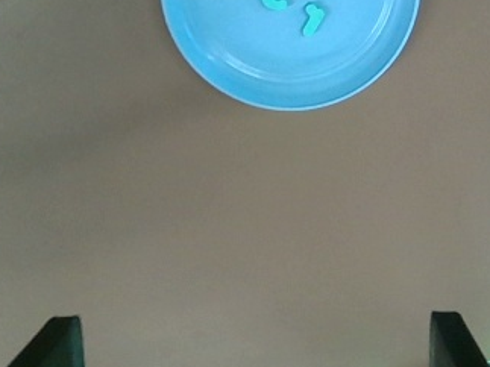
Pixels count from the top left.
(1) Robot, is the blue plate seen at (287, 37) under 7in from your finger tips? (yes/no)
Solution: No.
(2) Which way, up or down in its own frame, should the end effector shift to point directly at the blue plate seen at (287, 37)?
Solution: Up.
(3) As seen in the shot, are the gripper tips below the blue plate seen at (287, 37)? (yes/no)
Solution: Yes.
